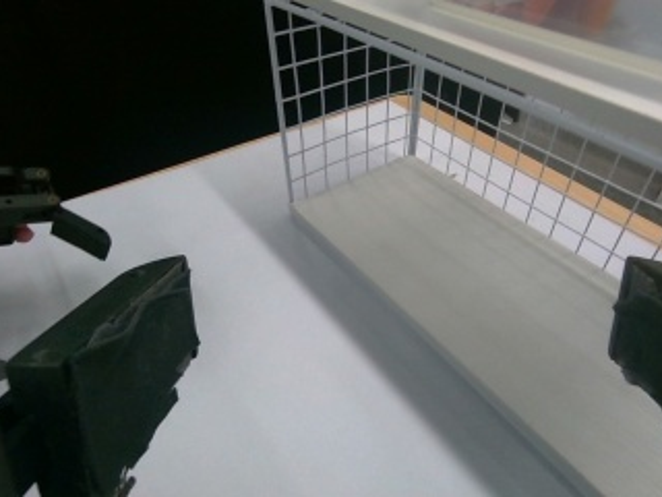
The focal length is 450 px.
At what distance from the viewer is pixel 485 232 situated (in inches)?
14.91

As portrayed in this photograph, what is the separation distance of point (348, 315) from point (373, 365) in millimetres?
47

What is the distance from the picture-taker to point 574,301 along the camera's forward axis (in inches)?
12.48

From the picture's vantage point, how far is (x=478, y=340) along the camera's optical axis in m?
0.298

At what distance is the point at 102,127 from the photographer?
3.771 feet

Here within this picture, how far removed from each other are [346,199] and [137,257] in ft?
0.628

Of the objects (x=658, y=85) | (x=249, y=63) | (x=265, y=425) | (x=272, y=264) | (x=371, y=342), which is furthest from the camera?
(x=249, y=63)

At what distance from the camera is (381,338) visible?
0.324m

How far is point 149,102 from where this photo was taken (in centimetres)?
117.2

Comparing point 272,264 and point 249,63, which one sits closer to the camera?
point 272,264

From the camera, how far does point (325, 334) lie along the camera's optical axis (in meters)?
0.331

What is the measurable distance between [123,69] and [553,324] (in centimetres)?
113.7

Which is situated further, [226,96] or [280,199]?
[226,96]

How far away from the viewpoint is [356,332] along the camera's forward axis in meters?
0.330

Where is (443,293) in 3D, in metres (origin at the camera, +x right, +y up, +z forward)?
(0.085, -0.033, 0.332)

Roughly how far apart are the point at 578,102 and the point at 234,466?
0.256m

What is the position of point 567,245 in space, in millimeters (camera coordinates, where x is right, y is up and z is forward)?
(213, 3, 389)
